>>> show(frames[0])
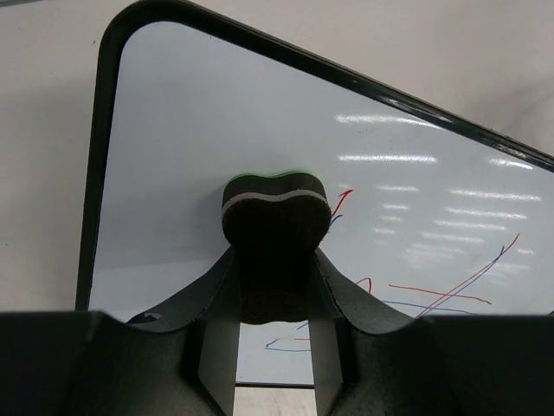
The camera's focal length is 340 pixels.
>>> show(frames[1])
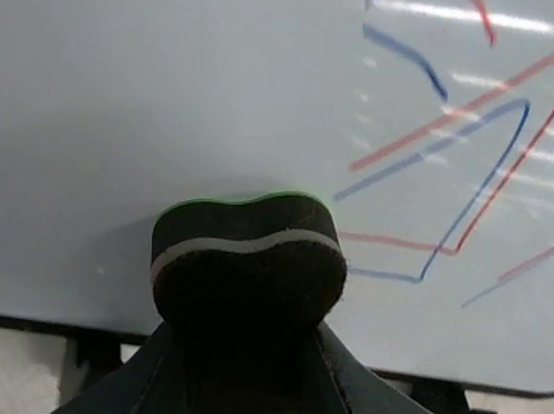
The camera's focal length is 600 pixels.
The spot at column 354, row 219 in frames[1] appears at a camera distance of 0.135 m.
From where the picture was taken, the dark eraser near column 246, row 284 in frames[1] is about 0.119 m away.
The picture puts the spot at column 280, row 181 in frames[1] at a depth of 0.125 m.
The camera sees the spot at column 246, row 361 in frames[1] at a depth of 0.128 m.
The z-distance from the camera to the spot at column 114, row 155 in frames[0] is 0.120 m.
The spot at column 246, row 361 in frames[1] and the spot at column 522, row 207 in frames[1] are 0.074 m apart.
